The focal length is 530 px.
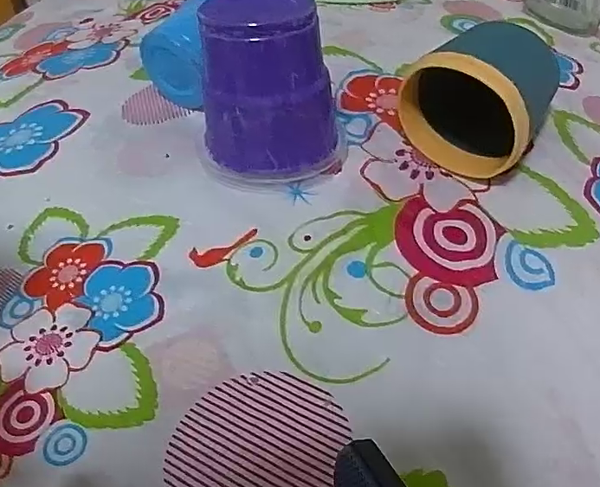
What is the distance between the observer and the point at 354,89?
0.33 m

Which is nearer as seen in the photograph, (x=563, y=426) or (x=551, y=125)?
(x=563, y=426)

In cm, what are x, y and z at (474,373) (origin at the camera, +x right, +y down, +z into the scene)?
(6.3, 4.3, 17.8)

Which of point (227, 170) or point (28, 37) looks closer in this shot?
point (227, 170)

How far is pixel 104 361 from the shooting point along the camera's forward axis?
17.9 cm

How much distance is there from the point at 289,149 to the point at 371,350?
0.10m

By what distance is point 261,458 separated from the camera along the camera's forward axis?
15.5 cm

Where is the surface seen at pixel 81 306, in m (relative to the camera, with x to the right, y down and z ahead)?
(-0.087, 0.025, 0.199)

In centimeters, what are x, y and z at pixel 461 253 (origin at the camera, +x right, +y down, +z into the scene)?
(6.9, 0.3, 22.0)

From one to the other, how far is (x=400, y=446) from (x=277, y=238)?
0.337ft

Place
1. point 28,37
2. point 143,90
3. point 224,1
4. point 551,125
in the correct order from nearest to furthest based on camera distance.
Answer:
point 224,1 → point 551,125 → point 143,90 → point 28,37

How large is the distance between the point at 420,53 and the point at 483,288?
22.5cm

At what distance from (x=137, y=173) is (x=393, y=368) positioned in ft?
0.54

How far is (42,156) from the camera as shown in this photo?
28.3 cm

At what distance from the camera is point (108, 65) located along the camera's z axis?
1.228 feet

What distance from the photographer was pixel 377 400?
0.17 m

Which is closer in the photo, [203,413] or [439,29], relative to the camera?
[203,413]

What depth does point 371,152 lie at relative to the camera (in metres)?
0.27

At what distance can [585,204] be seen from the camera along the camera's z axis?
24.7cm

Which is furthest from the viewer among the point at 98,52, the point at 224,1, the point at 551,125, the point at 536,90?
the point at 98,52

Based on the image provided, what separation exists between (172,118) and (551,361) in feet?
0.78

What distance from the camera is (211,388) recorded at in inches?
6.82

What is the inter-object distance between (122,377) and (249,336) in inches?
1.88
